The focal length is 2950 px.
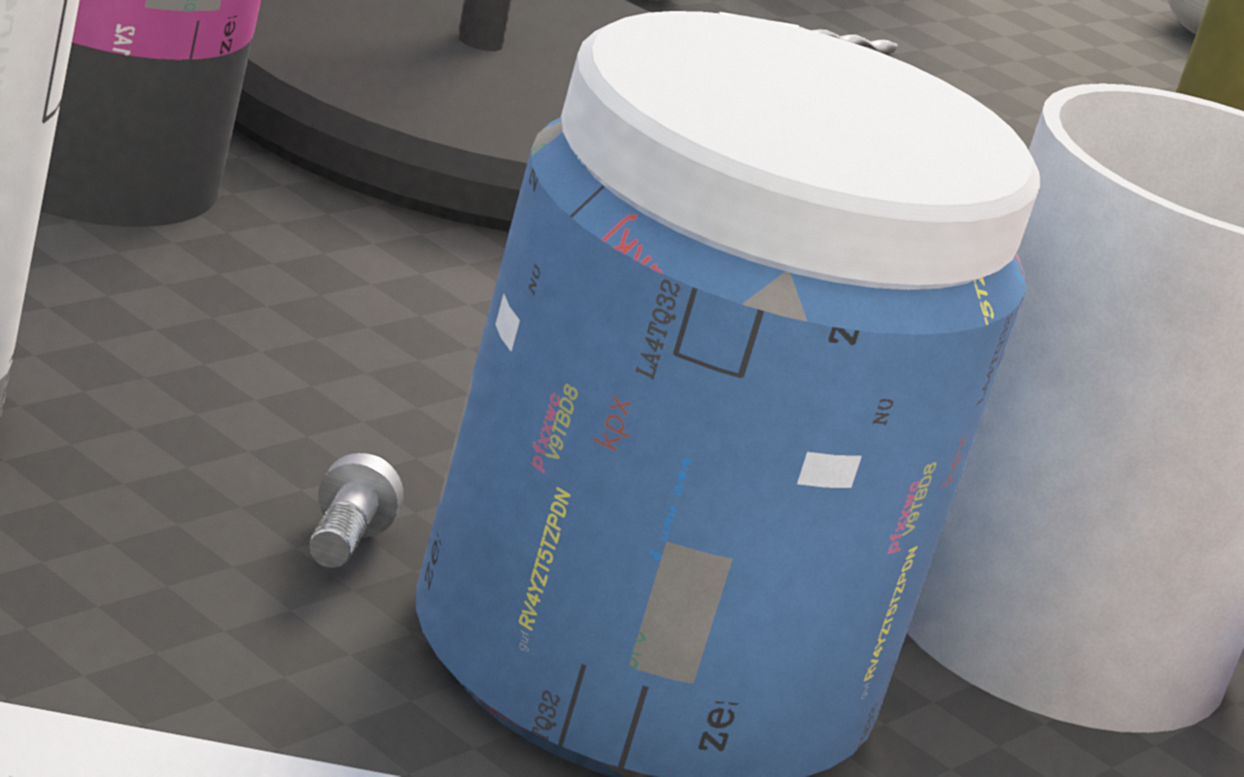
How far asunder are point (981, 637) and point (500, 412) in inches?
4.69

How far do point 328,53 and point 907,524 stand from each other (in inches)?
11.05

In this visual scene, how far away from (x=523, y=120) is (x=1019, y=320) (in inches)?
8.00

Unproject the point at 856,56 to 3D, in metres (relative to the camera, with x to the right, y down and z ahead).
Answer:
(0.041, -0.058, 0.512)

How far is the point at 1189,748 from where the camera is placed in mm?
559

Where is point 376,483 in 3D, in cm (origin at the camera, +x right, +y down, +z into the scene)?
(-4.5, 1.7, 54.4)

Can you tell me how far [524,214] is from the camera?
1.590 ft

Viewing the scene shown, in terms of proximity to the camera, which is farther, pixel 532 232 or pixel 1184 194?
pixel 1184 194

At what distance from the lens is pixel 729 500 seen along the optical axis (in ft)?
1.539

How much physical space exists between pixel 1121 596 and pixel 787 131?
12.7 cm

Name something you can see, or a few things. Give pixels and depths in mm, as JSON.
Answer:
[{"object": "jar", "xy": [723, 397], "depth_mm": 462}, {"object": "mug", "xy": [1110, 430], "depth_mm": 532}]

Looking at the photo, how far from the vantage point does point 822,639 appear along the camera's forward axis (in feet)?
1.598

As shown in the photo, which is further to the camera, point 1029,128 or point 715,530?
point 1029,128

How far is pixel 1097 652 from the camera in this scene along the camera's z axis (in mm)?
549

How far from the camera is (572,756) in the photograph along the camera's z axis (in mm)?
496

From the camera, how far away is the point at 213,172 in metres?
0.657

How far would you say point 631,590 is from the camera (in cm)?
47.8

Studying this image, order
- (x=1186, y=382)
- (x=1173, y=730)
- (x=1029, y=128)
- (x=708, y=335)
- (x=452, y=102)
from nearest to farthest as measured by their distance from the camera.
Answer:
(x=708, y=335), (x=1186, y=382), (x=1173, y=730), (x=452, y=102), (x=1029, y=128)
